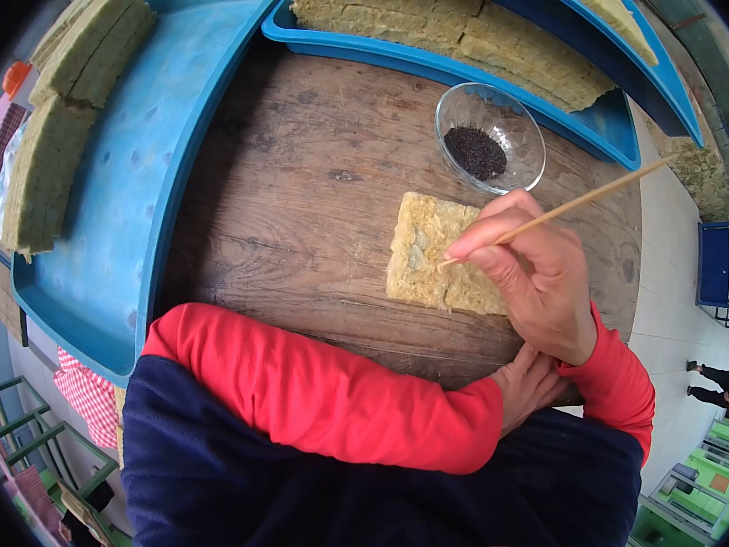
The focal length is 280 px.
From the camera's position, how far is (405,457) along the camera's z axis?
0.143m

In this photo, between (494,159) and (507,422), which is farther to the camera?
(494,159)

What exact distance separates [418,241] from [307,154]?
10.8cm

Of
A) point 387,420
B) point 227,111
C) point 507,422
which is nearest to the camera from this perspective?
point 387,420

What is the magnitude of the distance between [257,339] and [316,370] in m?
0.037

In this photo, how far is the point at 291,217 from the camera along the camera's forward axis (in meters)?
0.198

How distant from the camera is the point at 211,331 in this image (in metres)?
0.139

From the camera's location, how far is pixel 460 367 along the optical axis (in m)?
0.208

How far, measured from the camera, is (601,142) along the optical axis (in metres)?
0.172

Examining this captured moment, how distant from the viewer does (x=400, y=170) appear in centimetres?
20.5

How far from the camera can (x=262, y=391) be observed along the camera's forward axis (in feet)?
0.421

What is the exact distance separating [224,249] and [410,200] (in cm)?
14.0

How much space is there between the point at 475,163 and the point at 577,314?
0.460 feet

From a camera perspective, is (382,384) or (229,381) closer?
(229,381)

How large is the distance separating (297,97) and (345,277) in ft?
0.514

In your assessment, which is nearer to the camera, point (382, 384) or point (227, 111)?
point (382, 384)

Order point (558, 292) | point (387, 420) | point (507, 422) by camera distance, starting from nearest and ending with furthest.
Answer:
point (558, 292) < point (387, 420) < point (507, 422)

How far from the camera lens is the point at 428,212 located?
185mm

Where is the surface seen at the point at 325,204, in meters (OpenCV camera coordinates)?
(-0.029, -0.050, 0.200)

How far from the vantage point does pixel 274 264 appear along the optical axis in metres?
0.195

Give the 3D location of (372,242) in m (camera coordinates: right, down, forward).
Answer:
(0.006, -0.022, 0.202)

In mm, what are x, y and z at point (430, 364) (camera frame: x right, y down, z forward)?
(51, 70, 205)

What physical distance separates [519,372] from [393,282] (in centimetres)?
11.9
